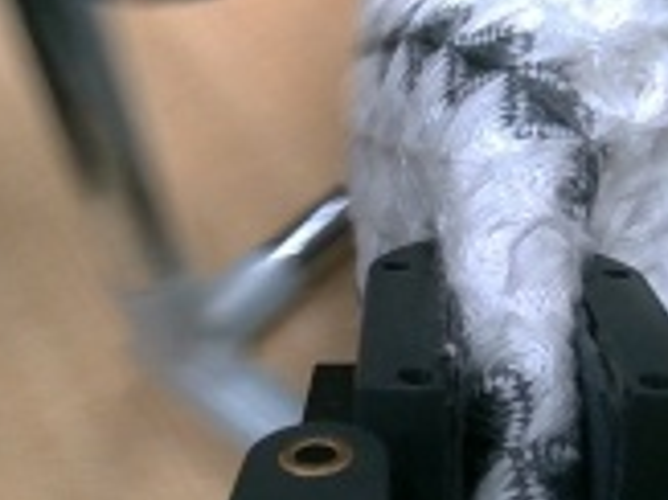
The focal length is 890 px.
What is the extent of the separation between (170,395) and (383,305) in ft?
0.20

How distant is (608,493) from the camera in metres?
0.08

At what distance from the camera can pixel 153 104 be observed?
0.18m

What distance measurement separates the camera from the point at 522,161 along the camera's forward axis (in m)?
0.09

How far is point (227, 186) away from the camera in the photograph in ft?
0.55

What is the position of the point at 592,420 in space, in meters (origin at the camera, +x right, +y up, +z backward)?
(0.025, -0.016, -0.082)

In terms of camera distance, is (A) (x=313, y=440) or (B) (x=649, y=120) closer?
(A) (x=313, y=440)

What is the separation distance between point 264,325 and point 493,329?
0.06m

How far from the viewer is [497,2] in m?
0.10

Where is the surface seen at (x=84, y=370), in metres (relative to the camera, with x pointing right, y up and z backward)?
(-0.039, -0.019, -0.144)

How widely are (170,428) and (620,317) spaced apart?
0.247 ft

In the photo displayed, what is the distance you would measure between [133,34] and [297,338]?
93mm

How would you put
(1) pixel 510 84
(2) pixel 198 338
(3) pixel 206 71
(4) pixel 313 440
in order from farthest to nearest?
(3) pixel 206 71
(2) pixel 198 338
(1) pixel 510 84
(4) pixel 313 440

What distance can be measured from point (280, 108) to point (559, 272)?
0.333ft

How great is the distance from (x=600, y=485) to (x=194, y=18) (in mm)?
153

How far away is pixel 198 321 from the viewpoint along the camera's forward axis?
0.14m

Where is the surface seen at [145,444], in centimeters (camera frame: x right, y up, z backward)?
(-2.7, -2.9, -13.4)

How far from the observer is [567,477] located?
82 millimetres

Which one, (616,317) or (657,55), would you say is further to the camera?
(657,55)

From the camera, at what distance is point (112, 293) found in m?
0.15

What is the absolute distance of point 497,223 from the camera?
9.2cm

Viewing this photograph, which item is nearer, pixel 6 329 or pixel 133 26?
pixel 6 329

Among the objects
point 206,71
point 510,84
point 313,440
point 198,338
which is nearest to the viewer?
point 313,440
